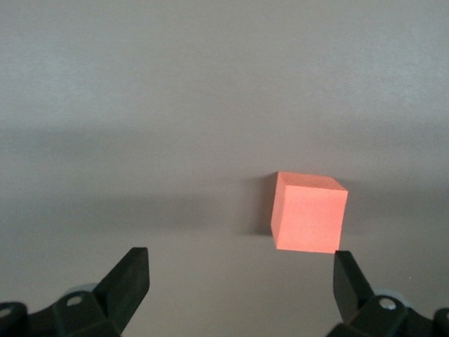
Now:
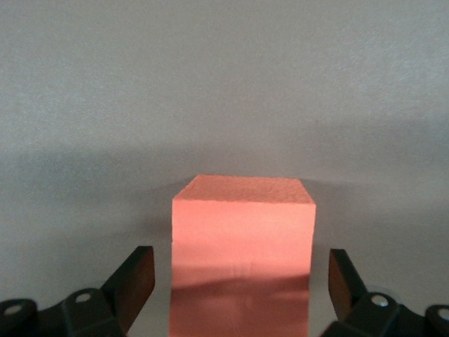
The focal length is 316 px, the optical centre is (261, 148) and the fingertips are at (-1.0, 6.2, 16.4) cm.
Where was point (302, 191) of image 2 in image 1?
[335, 182]
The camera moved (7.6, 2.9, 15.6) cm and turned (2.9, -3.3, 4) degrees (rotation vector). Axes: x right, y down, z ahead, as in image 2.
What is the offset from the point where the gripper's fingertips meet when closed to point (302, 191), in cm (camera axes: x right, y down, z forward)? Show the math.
Same point in image 1: (335, 182)
Lens distortion: small
Without the rotation = (335, 182) rotated by (-2.9, 3.3, -4) degrees = (358, 193)
Shift in x = 358 - 302 = 56 px
Pixels from centre = 358 - 261 = 97 px
Depth = (focal length × move right - pixels from centre × move ahead) / shift = (316 × 7.6 - 97 × 15.6) / 56 = (2401.6 - 1513.2) / 56 = 888.4 / 56 = 15.9 cm
Right of the camera = (x - centre x) × depth / focal length = (302 - 261) × 15.9 / 316 = 2.1 cm
Down from the camera = (y - centre y) × depth / focal length = (191 - 148) × 15.9 / 316 = 2.2 cm
Offset = (right, down, depth) - fingertips = (2.1, 2.2, 15.9) - (-1.0, 6.2, 16.4) = (3.1, -4.0, -0.5) cm
If I closed now, would that point be between the fingertips? no
